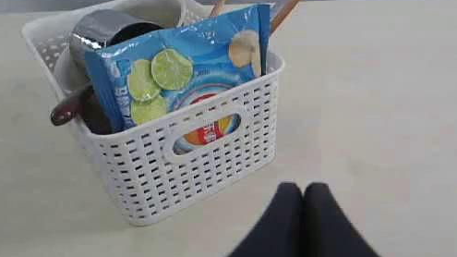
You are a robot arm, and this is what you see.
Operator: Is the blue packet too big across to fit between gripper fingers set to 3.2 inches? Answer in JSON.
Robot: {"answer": false}
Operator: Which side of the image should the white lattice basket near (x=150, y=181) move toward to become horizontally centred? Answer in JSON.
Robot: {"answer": "right"}
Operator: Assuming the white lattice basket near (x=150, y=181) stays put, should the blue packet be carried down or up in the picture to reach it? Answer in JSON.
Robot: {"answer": "down"}
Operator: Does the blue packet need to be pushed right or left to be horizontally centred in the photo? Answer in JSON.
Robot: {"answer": "right"}
